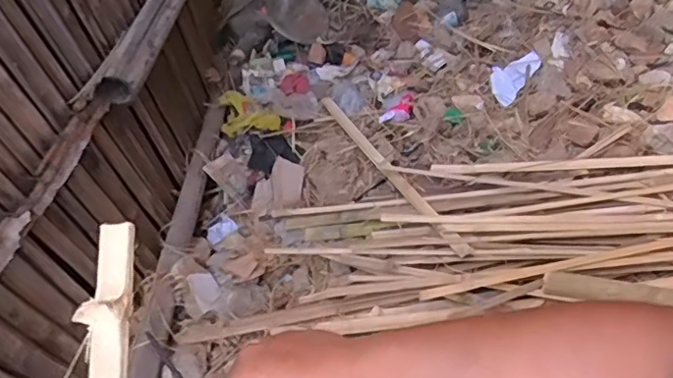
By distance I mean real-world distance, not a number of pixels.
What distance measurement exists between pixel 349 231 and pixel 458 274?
23.8 cm

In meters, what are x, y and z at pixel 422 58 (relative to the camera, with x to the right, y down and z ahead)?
(0.212, -0.318, 1.319)

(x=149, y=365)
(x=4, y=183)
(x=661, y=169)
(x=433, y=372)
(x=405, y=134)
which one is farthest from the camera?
(x=405, y=134)

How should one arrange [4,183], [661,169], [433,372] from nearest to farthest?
[433,372] < [4,183] < [661,169]

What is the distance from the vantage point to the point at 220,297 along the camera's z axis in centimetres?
97.0

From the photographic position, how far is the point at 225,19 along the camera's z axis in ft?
4.74

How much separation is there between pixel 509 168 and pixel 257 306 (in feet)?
1.75

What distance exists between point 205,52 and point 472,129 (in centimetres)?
67.2

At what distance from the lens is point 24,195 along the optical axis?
726 mm

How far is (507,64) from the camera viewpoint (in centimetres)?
125.5

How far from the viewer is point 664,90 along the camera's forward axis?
3.617ft

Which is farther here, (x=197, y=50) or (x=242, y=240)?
(x=197, y=50)

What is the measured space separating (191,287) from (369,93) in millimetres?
580

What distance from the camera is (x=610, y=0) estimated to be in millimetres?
1356

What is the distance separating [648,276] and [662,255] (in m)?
0.04

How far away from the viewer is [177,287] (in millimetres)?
939

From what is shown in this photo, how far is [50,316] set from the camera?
75.4 cm

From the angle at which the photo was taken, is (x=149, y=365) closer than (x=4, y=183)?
No

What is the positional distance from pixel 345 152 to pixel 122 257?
0.75 meters

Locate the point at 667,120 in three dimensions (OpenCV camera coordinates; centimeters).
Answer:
(67.8, -14.1, 105.4)

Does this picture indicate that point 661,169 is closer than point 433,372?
No

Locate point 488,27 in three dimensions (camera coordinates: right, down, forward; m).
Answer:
(0.377, -0.400, 1.319)

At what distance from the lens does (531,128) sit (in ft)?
3.65
